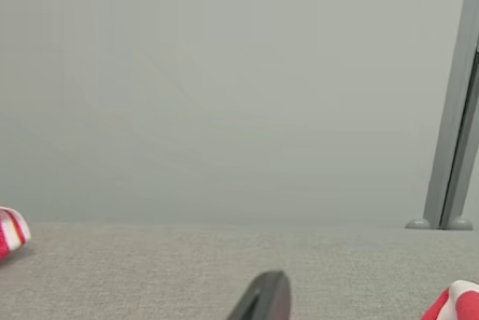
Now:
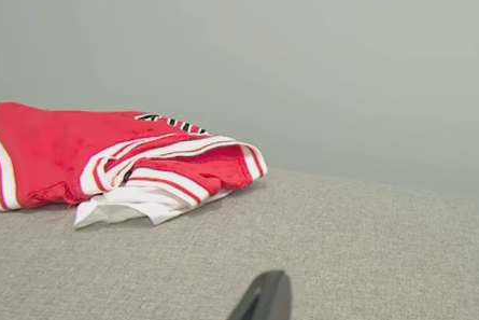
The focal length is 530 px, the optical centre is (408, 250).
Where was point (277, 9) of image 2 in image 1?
[60, 34]
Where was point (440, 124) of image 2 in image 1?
[269, 146]
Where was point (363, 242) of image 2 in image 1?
[143, 314]
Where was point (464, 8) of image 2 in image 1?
[275, 23]
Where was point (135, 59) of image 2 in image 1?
out of view
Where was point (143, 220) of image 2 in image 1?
out of view
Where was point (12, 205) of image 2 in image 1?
out of view
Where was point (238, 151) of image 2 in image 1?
out of view
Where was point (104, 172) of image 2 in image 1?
out of view
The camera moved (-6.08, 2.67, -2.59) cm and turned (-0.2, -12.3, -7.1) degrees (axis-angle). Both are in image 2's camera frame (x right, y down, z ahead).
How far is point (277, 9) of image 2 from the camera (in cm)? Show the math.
Match in image 1: (60, 34)
Lens distortion: too large to triangulate
Estimated depth ≈ 70.1 cm
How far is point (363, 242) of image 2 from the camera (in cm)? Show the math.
Match in image 1: (143, 314)
Lens distortion: small
Corrected for the turn = (143, 314) rotated by (0.2, 12.3, 7.1) degrees = (268, 283)
Parallax in x = 268 − 363 = -95 px
Pixels from centre = 268 − 408 = -140 px
Depth = (focal length × move right − pixels from centre × move ahead) / parallax = (530 × (-6.08) − (-140) × (-2.59)) / (-95) = (-3222.4 − 362.6) / (-95) = -3585 / (-95) = 37.7 cm
